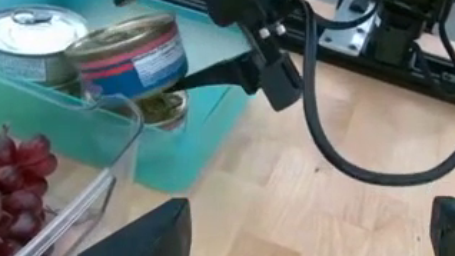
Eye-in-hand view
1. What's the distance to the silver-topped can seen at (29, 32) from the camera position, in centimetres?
The depth is 38.1 cm.
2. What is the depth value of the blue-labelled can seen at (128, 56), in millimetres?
It's roughly 332 mm from the lens.
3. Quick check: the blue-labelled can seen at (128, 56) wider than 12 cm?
No.
